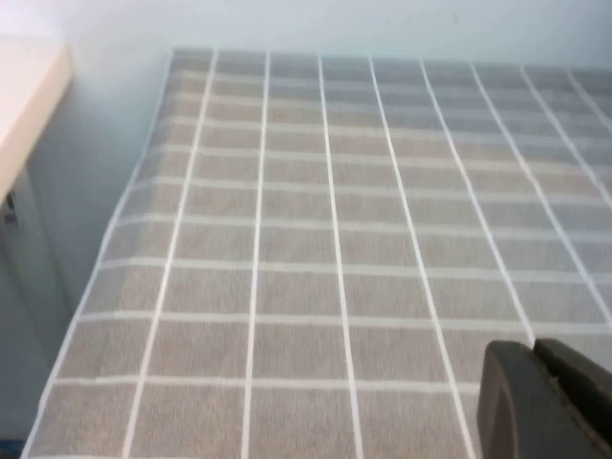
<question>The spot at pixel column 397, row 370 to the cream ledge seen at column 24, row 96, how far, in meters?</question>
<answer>About 0.393 m, straight-line.</answer>
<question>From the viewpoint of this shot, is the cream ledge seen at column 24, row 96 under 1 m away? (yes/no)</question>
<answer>Yes</answer>
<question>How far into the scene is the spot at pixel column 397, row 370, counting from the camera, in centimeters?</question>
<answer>I'd say 29.5 cm.</answer>
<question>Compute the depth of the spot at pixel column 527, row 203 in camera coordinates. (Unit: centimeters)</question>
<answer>Looks like 41.3 cm.</answer>
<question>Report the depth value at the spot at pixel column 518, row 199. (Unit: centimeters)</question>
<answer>Estimated at 41.7 cm.</answer>
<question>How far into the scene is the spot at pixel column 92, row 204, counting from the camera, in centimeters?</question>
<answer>That's 69.5 cm.</answer>
